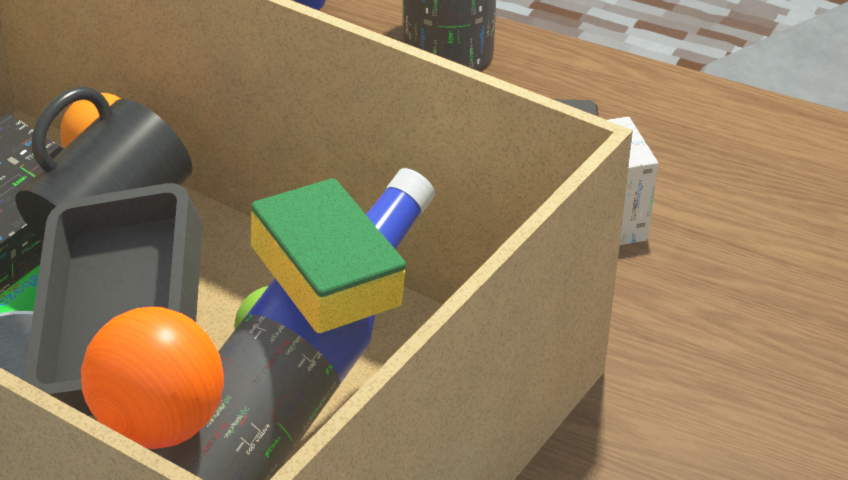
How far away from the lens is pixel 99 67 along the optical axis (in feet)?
4.346

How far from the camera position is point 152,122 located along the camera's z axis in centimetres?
116.8

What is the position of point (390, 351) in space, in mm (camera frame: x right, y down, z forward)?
(-25, 83, 1197)

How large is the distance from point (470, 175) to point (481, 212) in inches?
1.22

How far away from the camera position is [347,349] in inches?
40.31

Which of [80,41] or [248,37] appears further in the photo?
[80,41]

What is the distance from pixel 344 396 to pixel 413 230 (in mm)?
139

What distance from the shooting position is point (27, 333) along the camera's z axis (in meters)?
1.116

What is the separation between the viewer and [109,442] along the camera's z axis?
0.830m

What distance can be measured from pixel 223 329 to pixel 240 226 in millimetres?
123

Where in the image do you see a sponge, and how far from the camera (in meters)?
(327, 254), 0.988 meters

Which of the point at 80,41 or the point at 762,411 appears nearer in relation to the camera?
the point at 762,411

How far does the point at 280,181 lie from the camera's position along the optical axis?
1.270 meters

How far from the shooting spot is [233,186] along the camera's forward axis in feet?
4.292

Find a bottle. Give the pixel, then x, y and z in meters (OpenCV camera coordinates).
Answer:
[286, 366], at (-0.085, 0.079, 0.997)

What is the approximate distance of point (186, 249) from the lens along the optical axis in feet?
3.436

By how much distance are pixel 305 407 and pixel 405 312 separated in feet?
0.783

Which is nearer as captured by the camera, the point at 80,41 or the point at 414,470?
the point at 414,470

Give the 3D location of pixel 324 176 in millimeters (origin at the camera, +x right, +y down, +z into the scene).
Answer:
(-77, -49, 1236)
